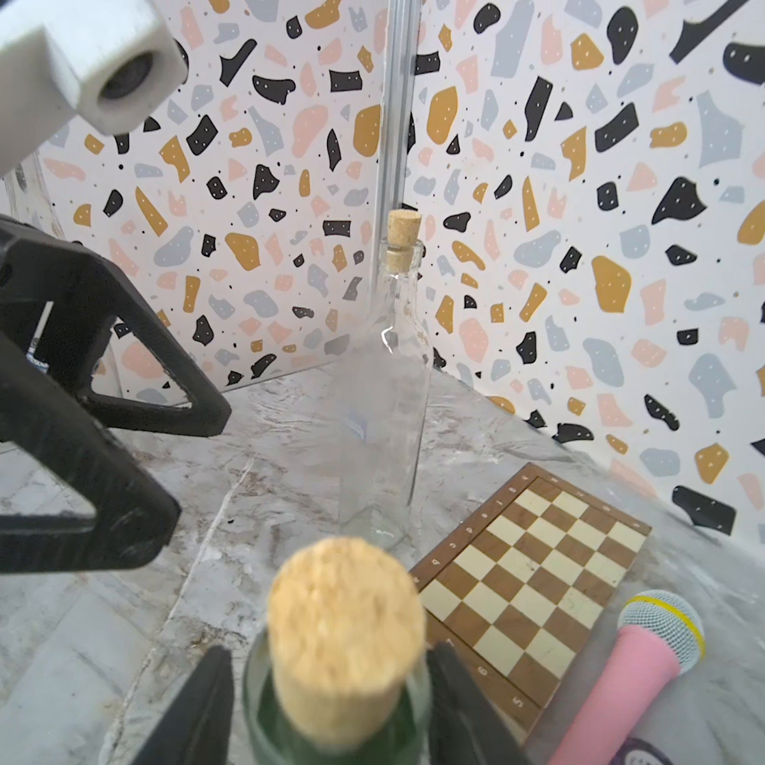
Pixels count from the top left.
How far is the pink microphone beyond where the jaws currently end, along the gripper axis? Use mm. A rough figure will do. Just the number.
157
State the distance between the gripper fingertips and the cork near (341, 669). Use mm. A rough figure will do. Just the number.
37
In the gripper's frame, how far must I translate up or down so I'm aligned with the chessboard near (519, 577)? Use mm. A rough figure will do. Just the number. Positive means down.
192
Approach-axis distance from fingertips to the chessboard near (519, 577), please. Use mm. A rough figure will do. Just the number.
211
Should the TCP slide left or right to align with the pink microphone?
right
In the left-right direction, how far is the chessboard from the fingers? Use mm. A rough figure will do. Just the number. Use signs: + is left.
-150
